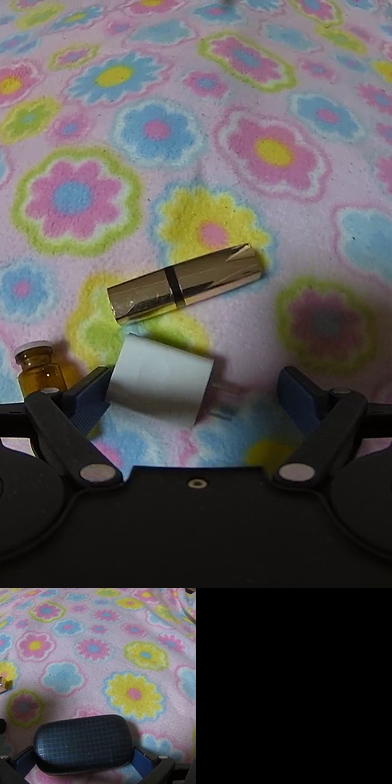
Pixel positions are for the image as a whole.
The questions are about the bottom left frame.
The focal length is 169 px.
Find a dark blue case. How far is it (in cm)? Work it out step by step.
Position in the image: (84, 744)
Edge pixels: (33, 752), (132, 738)
Apparent size = √((132 − 33)² + (752 − 738)²) = 100 px
Actual size ≈ 7.5 cm
Depth = focal length × actual size / apparent size = 169 × 7.5 / 100 = 12.7 cm
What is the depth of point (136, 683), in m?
0.18
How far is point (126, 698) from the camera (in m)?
0.18
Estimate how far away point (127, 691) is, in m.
0.18
